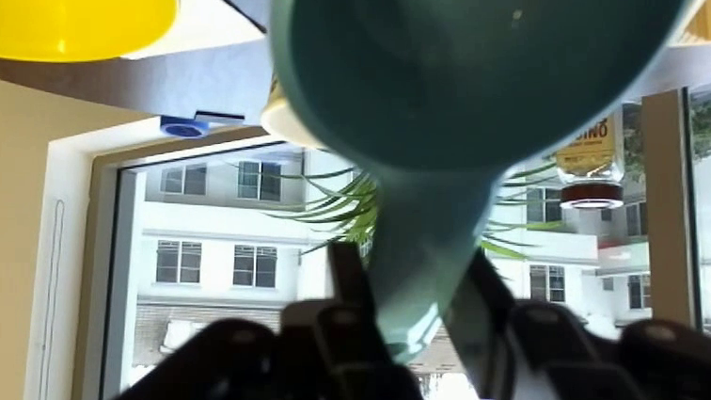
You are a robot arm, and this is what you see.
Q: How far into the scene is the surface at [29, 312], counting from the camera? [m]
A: Its depth is about 1.47 m.
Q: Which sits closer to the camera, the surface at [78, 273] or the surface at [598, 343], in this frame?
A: The surface at [598, 343] is nearer the lens.
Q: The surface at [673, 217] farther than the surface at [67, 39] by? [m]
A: It's 0.61 m farther away.
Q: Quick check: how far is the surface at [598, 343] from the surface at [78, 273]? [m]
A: ~1.65 m
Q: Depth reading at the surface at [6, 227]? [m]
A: Its depth is about 1.57 m.
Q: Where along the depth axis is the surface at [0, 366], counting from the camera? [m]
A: The surface at [0, 366] sits about 1.47 m away.
